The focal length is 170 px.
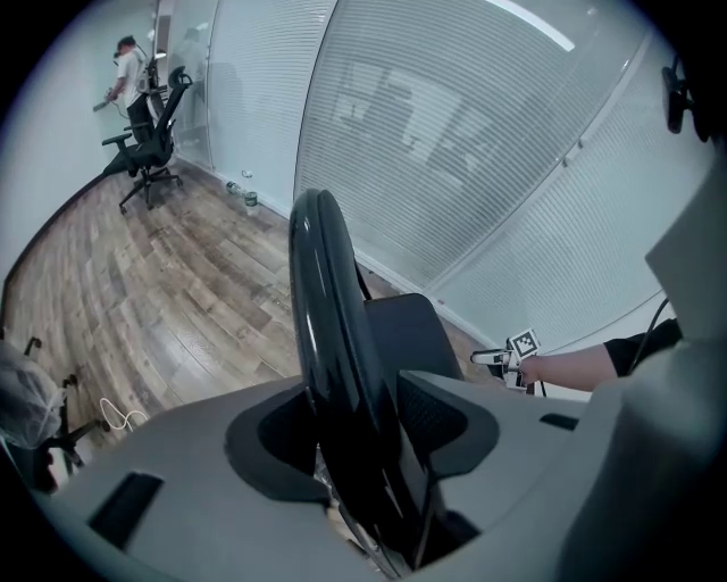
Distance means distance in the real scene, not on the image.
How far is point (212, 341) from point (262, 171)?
115.3 cm

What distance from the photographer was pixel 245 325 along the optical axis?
75.5cm

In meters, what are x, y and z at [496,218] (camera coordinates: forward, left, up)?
(0.639, -0.604, 0.331)

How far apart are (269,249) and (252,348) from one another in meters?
0.627

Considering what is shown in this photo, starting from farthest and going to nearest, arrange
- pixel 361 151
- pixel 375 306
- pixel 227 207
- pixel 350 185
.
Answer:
pixel 227 207 > pixel 350 185 > pixel 361 151 > pixel 375 306

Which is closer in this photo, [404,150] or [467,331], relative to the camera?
[404,150]

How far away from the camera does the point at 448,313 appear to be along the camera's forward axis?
3.749ft

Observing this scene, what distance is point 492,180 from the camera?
54.5cm

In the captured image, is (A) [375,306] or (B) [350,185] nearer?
(A) [375,306]

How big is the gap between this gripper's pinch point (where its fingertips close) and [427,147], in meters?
0.852

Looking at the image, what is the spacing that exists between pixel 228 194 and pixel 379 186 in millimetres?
1333

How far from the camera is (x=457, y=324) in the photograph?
116.1 centimetres

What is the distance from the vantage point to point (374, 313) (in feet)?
1.798

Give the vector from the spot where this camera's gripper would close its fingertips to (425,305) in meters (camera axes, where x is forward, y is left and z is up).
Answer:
(0.524, -0.224, 0.000)

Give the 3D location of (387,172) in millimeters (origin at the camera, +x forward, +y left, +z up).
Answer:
(734, -114, 577)

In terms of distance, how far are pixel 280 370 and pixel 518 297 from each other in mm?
1334

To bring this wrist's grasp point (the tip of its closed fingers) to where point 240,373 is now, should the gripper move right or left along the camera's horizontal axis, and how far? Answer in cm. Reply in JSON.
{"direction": "left", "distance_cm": 57.1}

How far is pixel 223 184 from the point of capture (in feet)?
3.921

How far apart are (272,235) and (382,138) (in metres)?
0.903

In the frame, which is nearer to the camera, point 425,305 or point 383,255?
point 425,305

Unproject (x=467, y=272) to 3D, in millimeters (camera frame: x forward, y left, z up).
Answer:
(895, -586, 108)

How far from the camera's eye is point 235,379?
0.623 metres

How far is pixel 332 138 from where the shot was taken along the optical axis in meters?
0.698

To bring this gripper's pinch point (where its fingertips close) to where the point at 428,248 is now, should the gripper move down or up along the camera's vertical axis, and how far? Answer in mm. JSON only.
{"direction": "up", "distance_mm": 297}

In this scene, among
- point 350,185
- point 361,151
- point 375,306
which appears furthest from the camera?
point 350,185

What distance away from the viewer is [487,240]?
2.374 ft

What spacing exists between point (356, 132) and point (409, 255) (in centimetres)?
72.3
